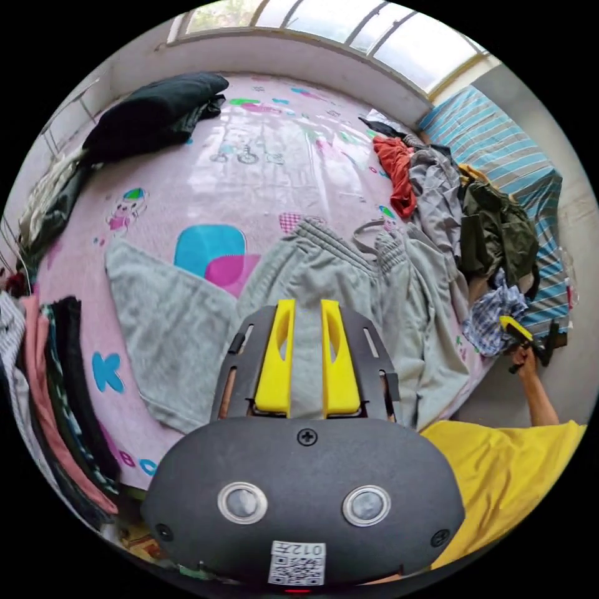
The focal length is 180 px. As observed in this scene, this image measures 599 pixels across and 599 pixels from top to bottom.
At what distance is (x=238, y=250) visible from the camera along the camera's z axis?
0.303 metres

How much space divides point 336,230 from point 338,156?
34.4 cm

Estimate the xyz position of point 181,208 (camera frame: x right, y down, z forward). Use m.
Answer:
(-0.252, -0.205, 0.283)

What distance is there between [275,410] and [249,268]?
0.278 meters

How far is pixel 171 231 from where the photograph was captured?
0.887 ft

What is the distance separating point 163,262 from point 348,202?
0.454 metres

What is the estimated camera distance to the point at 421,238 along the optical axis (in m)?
0.485

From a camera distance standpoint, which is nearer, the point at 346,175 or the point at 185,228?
the point at 185,228

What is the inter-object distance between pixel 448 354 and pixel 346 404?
56.4cm

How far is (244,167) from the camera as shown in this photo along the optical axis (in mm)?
348

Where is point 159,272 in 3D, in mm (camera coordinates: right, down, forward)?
(-256, -60, 250)

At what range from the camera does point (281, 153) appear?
0.393m

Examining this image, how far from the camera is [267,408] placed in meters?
0.062

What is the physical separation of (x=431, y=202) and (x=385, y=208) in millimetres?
215

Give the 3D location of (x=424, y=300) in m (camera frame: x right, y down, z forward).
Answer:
(0.341, -0.015, 0.420)

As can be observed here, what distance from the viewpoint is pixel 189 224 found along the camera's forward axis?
0.930 ft

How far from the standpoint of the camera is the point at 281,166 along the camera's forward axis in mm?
380

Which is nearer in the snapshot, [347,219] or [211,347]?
[211,347]

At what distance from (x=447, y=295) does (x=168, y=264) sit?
0.756 metres

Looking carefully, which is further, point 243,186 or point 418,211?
point 418,211

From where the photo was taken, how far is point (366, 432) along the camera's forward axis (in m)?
0.047
